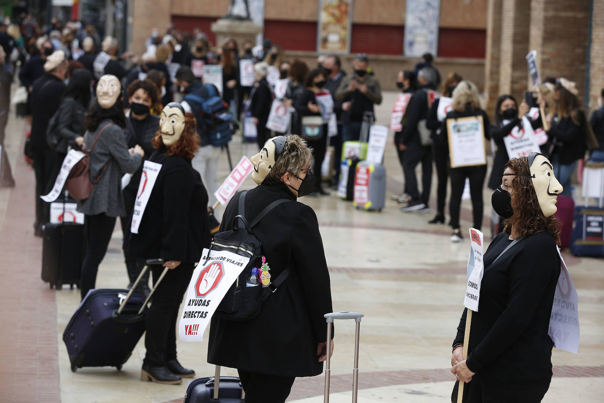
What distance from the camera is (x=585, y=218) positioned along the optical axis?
2361 cm

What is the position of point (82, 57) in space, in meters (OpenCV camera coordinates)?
(-4.79, -3.13, 39.25)

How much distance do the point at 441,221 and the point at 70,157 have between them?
517 inches

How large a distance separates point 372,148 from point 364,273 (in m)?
9.48

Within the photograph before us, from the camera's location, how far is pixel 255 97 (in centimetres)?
3275

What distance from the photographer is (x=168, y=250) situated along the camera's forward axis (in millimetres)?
12398

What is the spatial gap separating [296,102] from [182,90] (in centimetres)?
568

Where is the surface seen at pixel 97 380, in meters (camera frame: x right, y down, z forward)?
(-1.49, 1.30, 13.08)

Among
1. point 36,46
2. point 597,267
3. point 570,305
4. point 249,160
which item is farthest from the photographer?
point 36,46

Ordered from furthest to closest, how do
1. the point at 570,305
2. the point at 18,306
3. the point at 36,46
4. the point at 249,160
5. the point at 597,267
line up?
1. the point at 36,46
2. the point at 597,267
3. the point at 18,306
4. the point at 249,160
5. the point at 570,305

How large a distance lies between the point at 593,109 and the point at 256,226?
87.1 feet

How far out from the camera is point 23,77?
124 feet

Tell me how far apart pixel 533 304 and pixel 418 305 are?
1015 cm

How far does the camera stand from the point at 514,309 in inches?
320

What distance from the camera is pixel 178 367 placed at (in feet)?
43.9

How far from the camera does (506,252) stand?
8.48 m

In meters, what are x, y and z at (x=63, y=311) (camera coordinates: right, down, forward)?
(-2.20, 1.02, 16.64)

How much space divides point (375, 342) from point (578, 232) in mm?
8717

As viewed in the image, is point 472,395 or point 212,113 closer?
point 472,395

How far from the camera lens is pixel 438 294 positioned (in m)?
19.3

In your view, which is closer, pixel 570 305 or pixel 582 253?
pixel 570 305

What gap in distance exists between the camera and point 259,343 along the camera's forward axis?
8648mm

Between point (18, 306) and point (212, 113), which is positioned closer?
point (18, 306)
